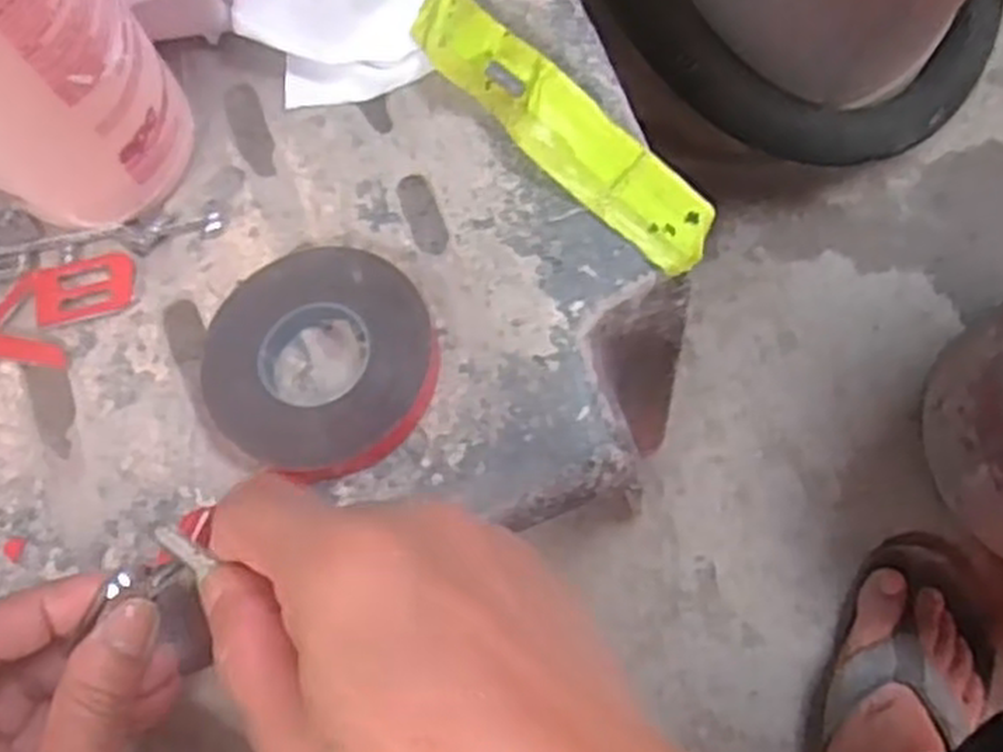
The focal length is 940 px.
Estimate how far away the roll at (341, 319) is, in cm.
33.4
